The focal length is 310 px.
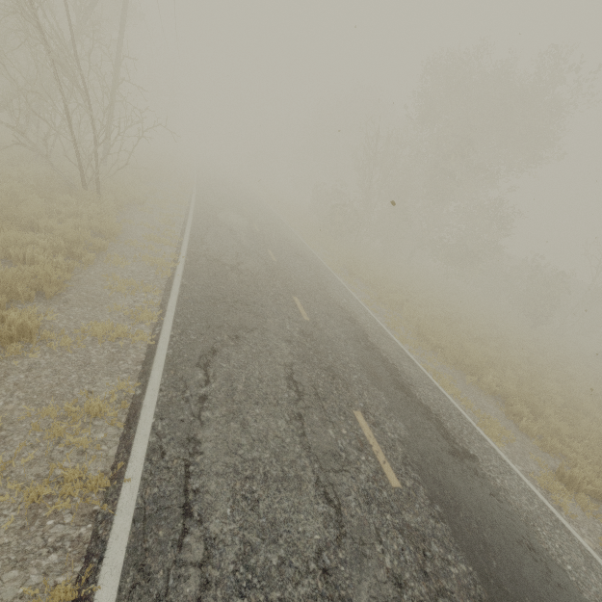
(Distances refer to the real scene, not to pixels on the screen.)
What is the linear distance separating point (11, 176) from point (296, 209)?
2874cm

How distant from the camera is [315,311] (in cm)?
977

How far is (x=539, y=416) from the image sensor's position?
1005 cm

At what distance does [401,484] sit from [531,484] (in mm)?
3607

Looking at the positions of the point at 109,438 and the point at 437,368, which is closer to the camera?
the point at 109,438

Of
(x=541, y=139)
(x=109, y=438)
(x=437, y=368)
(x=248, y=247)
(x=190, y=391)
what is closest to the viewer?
(x=109, y=438)

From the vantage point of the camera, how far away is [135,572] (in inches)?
109

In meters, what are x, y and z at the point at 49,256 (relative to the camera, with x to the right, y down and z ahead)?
(-5.39, -0.95, 6.54)

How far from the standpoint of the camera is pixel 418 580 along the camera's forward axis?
3581 millimetres

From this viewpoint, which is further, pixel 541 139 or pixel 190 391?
pixel 541 139

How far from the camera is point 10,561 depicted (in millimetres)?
2650

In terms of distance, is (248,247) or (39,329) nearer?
(39,329)

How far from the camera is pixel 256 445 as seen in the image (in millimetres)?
4419

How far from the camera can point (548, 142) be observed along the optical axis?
22.6m

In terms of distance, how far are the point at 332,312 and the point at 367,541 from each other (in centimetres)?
704

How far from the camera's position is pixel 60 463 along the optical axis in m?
3.36

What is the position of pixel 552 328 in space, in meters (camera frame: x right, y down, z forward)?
(21.88, 2.41, 27.07)

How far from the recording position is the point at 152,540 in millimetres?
3024

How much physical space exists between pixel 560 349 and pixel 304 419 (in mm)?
24974

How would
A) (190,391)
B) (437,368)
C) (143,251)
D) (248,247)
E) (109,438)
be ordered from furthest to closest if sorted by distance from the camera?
(248,247), (437,368), (143,251), (190,391), (109,438)

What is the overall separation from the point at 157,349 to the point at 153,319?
1056 mm

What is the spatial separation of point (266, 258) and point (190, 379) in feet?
27.7

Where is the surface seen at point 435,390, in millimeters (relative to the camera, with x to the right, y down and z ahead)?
(3612, 2397, 8326)
